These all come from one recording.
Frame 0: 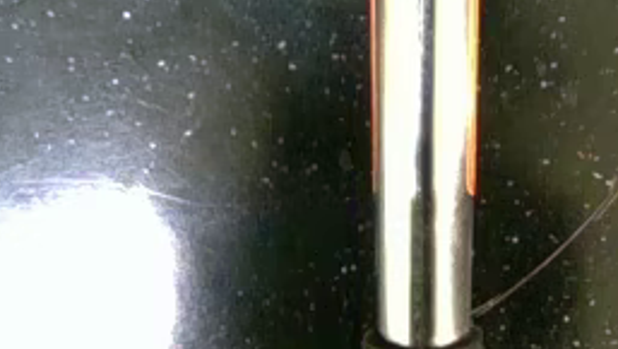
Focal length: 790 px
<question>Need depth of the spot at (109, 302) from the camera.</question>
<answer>9.8 centimeters</answer>
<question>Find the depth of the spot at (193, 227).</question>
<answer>9.5 centimeters</answer>
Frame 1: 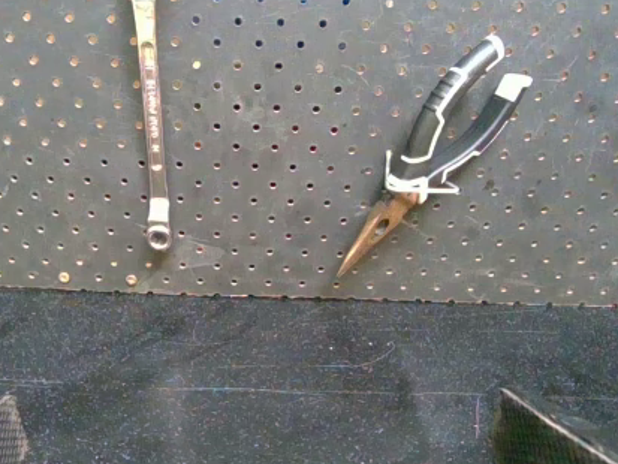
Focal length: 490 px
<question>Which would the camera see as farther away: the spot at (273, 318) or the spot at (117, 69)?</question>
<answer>the spot at (273, 318)</answer>
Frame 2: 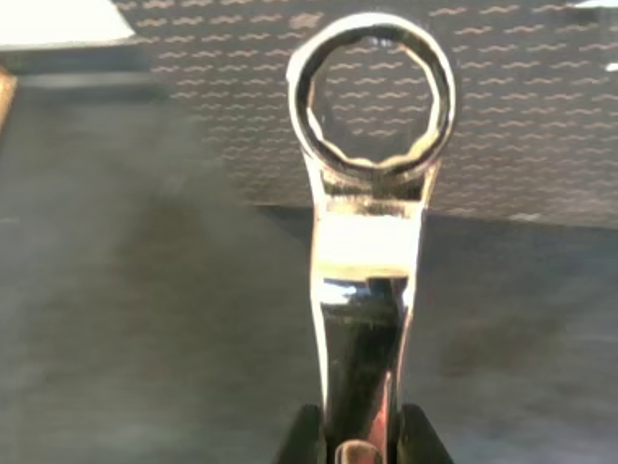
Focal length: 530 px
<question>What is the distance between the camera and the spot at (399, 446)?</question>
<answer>8.0 centimeters</answer>
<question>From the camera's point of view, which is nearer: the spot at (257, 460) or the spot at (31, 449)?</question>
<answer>the spot at (257, 460)</answer>
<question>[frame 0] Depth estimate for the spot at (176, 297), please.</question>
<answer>9.8 centimeters</answer>
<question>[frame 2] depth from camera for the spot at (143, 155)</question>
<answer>61.5 centimeters</answer>
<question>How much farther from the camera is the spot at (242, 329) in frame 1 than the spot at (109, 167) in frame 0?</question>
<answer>25.9 centimeters</answer>
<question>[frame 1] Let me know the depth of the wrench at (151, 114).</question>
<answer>30.8 centimeters</answer>
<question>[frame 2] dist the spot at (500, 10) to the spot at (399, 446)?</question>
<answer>24.6 centimeters</answer>
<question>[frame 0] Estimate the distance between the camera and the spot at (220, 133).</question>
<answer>9.3 centimeters</answer>
